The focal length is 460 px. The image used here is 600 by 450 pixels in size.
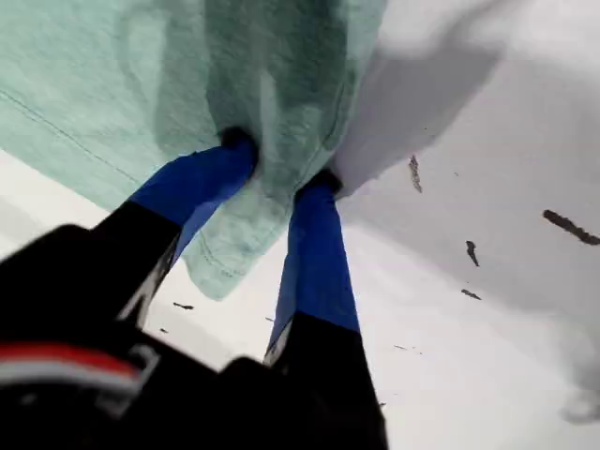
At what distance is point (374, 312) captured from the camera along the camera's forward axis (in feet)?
0.539

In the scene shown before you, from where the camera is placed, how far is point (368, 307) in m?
0.163
